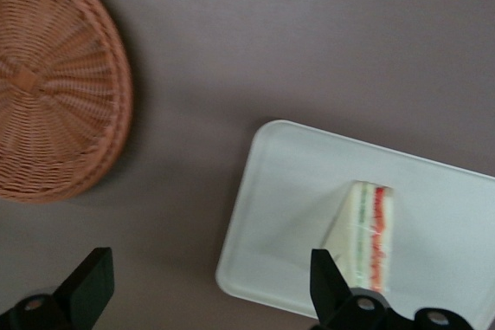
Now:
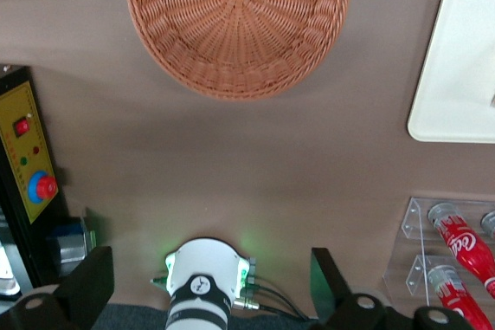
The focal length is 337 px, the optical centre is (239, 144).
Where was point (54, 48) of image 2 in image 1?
out of view
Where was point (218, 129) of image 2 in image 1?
[5, 222]
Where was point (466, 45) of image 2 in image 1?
[282, 199]
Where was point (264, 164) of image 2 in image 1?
[56, 275]
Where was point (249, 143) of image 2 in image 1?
[40, 246]
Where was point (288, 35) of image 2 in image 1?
[81, 138]
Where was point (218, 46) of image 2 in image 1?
[4, 131]
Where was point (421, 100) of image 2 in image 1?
[235, 247]
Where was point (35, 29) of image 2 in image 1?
out of view
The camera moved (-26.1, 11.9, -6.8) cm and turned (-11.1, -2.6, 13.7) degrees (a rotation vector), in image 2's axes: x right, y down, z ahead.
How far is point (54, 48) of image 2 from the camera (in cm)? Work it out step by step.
Match in image 1: out of view, so can't triangulate
Estimated depth ≈ 53.9 cm
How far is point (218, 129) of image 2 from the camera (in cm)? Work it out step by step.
Match in image 1: (5, 222)
Lens distortion: small
Corrected for the turn = (5, 222) rotated by (11.1, 2.6, -13.7) degrees = (51, 202)
Parallax in x = 51 − 218 = -167 px
Pixels from centre = 51 − 239 = -188 px
Depth = (focal length × move right − pixels from centre × move ahead) ÷ parallax = (337 × (-26.1) − (-188) × (-6.8)) ÷ (-167) = (-8795.7 − 1278.4) ÷ (-167) = -10074.1 ÷ (-167) = 60.3 cm
